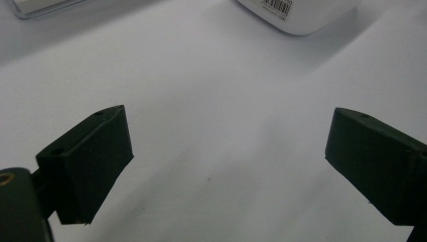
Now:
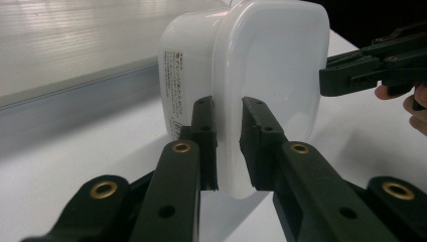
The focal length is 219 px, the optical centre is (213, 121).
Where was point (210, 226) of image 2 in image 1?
[283, 47]
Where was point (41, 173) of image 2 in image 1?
[146, 23]
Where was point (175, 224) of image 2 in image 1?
on the gripper
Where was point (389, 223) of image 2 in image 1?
on the gripper
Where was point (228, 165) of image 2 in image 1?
out of view
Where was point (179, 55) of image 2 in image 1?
out of view
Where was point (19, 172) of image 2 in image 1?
[131, 23]
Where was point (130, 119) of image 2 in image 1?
out of view
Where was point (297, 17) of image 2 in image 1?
out of view
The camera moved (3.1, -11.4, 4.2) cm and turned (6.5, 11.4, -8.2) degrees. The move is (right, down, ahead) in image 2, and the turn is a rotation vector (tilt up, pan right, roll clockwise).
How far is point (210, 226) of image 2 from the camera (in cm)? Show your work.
In image 1: (283, 47)
Lens distortion: small
Without the rotation = (283, 47) rotated by (-6.5, -11.4, 8.2) degrees = (243, 83)
Disparity in y = 83 - 226 = -143 px
Pixels from centre = 83 - 121 = -38 px
Depth = (focal length * move down - pixels from centre * move ahead) / disparity = (219 * (-11.4) - (-38) * 4.2) / (-143) = (-2496.6 - (-159.6)) / (-143) = -2337 / (-143) = 16.3 cm
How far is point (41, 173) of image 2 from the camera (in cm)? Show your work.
In image 1: (146, 23)
Lens distortion: small
Without the rotation = (146, 23) rotated by (-6.5, -11.4, 8.2) degrees = (113, 33)
Disparity in y = 33 - 173 = -140 px
Pixels from centre = 33 - 121 = -88 px
Depth = (focal length * move down - pixels from centre * move ahead) / disparity = (219 * (-11.4) - (-88) * 4.2) / (-140) = (-2496.6 - (-369.6)) / (-140) = -2127 / (-140) = 15.2 cm
